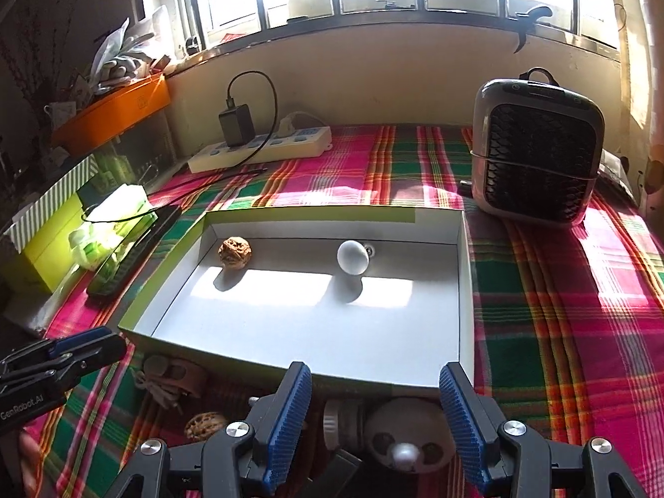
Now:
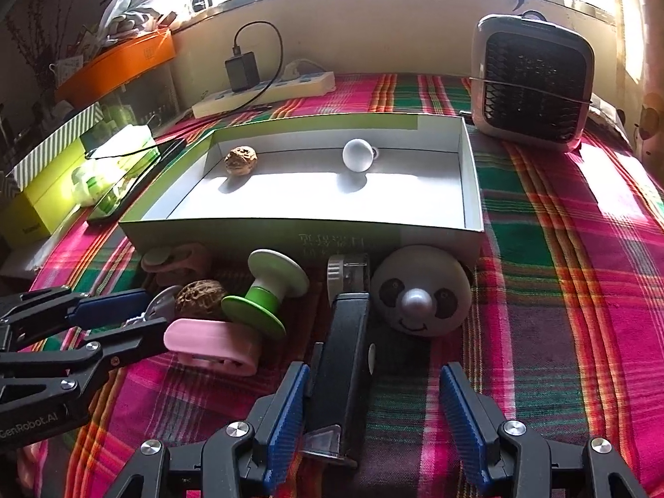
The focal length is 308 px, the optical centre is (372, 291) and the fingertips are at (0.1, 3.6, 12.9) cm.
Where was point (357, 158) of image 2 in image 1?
[352, 262]
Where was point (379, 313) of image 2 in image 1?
[371, 455]
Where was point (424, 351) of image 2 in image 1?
[412, 487]
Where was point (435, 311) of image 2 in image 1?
[423, 459]
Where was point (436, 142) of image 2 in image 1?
[434, 236]
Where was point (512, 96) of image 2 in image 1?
[515, 175]
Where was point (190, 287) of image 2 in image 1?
[196, 422]
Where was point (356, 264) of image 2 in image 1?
[351, 412]
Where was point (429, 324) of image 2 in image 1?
[417, 468]
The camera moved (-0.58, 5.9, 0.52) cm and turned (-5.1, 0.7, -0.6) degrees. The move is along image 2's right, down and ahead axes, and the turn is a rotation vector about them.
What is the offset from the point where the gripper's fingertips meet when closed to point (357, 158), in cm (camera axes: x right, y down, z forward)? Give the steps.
Same point in image 1: (352, 262)
Lens distortion: too large to triangulate
Depth by eye ≈ 21.4 cm
Right of the camera ≈ -1.1 cm
Down from the camera ≈ -9.9 cm
Offset = (right, down, depth) - fingertips = (-1.1, -9.9, 21.4) - (0.1, 3.6, 12.9) = (-1.2, -13.5, 8.5) cm
Would closing now pinch that exact spot? no
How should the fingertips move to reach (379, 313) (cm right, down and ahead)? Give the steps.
Same point in image 1: (371, 455)
Lens distortion: too large to triangulate
Depth by eye ≈ 13.8 cm
Right of the camera = (x - centre x) · depth / focal length = (379 - 372) · 13.8 / 308 = 0.3 cm
Down from the camera = (y - centre y) · depth / focal length = (313 - 291) · 13.8 / 308 = 1.0 cm
Offset = (right, down, depth) - fingertips = (0.3, 1.0, 13.8) - (0.1, 3.6, 12.9) = (0.2, -2.6, 0.9) cm
Would closing now pinch that exact spot? no
